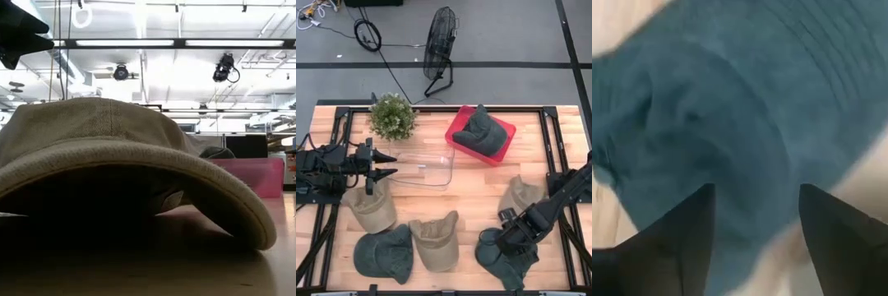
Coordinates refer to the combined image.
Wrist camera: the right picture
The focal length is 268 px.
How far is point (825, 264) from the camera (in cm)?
8.3
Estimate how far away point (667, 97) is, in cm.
15.1
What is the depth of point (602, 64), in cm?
16.3
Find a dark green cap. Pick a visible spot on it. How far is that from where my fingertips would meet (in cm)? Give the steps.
Where the fingertips would meet: pixel (761, 195), depth: about 10.9 cm
Dark green cap: pixel (745, 107), depth: about 14.3 cm
Ahead = object depth - fingertip depth = 14.3 - 10.9 = 3.4 cm
Right of the fingertips: about -0.5 cm
Down from the fingertips: about -4.1 cm
Straight-line distance = sqrt(ahead^2 + right^2 + down^2) = sqrt(3.4^2 + (-0.5)^2 + (-4.1)^2) = 5.3 cm
